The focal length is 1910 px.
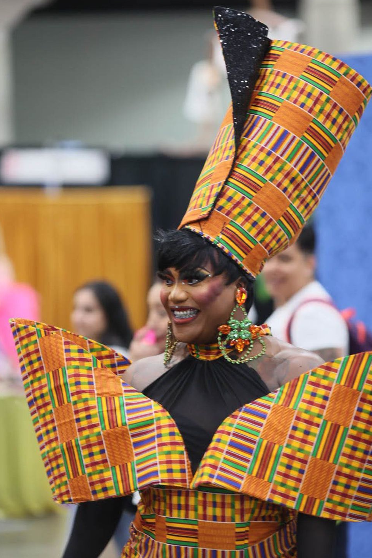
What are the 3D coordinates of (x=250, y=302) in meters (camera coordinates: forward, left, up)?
(4.34, -0.15, -0.05)

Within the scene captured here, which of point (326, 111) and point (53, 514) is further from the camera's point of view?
point (53, 514)

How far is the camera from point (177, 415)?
13.8 feet

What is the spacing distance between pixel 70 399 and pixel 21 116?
27.2 meters

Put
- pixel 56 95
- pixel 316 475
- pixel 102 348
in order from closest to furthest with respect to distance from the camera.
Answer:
pixel 316 475, pixel 102 348, pixel 56 95

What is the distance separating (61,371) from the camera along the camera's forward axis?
426cm

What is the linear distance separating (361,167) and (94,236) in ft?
45.5

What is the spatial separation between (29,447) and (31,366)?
754 centimetres

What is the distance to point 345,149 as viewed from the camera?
431 centimetres

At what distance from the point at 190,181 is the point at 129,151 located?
3646mm

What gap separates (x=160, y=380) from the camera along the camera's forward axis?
4402mm

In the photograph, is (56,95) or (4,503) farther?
(56,95)

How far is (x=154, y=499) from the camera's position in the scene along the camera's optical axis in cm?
423

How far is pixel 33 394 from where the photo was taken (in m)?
4.38

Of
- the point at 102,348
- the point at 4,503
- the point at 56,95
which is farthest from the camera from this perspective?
the point at 56,95

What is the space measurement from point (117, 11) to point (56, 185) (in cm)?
1094

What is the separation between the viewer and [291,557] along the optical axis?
4.22m

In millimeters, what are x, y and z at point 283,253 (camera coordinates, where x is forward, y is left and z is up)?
(7129, -362, 93)

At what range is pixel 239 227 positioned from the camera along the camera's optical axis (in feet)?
13.5

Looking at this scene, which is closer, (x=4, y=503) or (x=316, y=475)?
(x=316, y=475)

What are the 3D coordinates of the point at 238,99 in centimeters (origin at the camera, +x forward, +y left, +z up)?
(415, -11, 39)

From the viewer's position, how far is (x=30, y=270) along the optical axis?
21281mm

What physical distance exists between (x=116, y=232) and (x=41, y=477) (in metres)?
9.49
